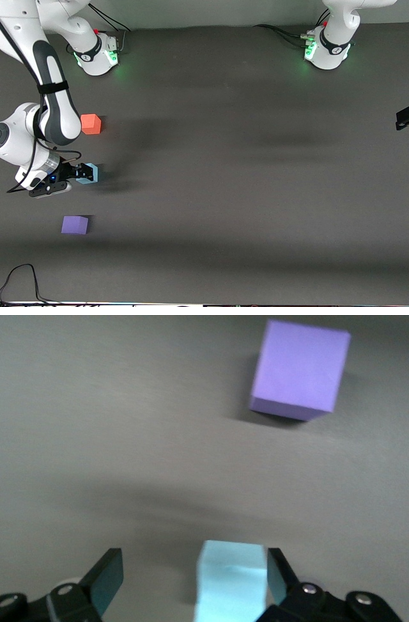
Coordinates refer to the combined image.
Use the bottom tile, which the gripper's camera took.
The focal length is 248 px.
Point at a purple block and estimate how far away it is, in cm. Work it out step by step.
Location: (299, 369)
Edge pixels: (257, 362), (341, 379)
Apparent size = sqrt((341 - 257)^2 + (379 - 362)^2) = 86 px
Real size: about 6.6 cm
Depth = focal length * real size / apparent size = 248 * 6.6 / 86 = 19.0 cm
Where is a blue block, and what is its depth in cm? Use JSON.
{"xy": [230, 582], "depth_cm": 19.7}
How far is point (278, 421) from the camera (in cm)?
25.2
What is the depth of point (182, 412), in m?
0.261
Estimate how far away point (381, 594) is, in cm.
25.3
